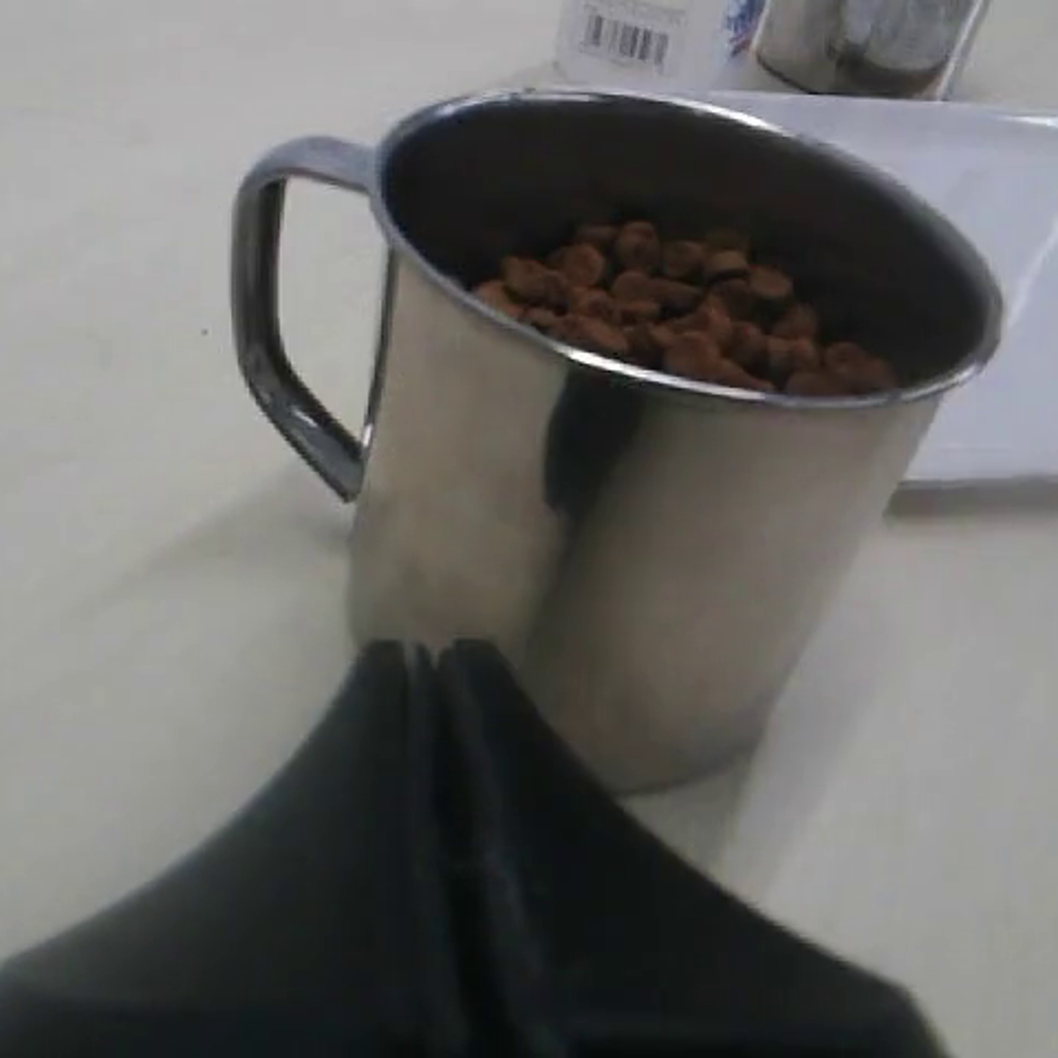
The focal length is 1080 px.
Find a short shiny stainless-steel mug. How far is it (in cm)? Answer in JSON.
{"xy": [646, 530], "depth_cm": 13.5}
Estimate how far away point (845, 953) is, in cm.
15.4
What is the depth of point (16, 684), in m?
0.170
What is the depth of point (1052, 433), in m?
0.257
